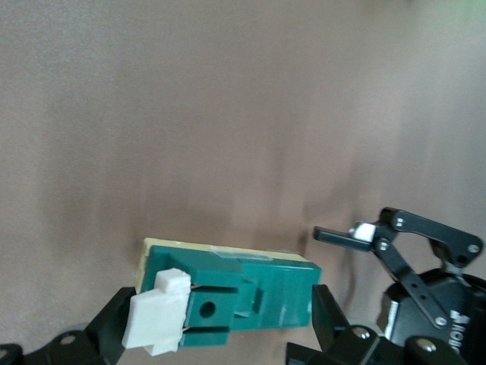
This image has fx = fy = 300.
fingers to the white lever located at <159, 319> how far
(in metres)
0.043m

